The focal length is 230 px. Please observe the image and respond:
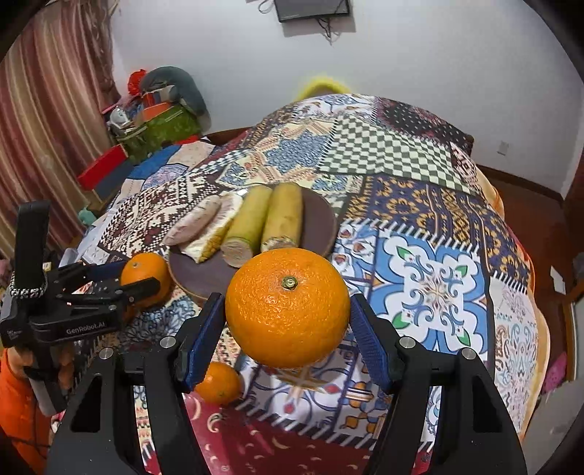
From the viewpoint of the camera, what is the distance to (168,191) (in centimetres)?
35.2

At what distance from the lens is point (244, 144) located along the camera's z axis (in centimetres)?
52.9

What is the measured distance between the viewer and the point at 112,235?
34.5 cm

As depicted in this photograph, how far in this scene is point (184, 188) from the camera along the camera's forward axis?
35.9cm

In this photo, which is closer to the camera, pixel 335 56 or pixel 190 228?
pixel 190 228

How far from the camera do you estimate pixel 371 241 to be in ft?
0.696

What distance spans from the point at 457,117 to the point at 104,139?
97.13 inches

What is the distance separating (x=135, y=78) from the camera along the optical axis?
3.914 ft

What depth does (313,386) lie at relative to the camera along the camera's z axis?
0.452 ft

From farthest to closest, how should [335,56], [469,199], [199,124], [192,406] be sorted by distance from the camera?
[199,124] > [335,56] > [469,199] > [192,406]

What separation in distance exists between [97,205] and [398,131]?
1.255m

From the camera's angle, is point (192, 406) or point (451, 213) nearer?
point (192, 406)

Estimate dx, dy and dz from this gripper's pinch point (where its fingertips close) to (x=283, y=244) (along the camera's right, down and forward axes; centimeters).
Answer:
(-0.3, -3.4, 7.1)

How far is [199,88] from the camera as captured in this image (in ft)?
4.204

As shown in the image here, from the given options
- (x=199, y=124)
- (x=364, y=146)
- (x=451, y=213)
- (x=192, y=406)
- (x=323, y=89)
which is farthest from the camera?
(x=199, y=124)

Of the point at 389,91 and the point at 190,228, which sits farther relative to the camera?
the point at 389,91

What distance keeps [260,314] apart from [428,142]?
1.605 feet

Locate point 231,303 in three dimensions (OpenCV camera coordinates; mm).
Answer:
(-25, 29, 102)

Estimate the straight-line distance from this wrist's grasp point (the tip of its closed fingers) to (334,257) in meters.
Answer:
0.097

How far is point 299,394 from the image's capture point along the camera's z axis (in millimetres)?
135

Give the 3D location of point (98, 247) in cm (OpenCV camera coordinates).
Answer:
(-37.3, 1.1, 33.7)

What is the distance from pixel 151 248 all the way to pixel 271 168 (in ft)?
0.782

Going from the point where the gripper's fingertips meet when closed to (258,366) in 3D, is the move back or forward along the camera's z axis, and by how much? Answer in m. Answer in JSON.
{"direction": "forward", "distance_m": 0.025}

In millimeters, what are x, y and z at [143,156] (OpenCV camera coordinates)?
(-1043, -633, 1341)

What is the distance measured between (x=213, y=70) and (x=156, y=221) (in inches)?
57.23

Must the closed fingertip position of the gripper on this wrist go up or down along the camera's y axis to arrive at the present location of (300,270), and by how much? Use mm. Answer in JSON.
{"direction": "up", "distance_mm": 23}

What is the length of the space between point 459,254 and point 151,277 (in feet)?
1.041
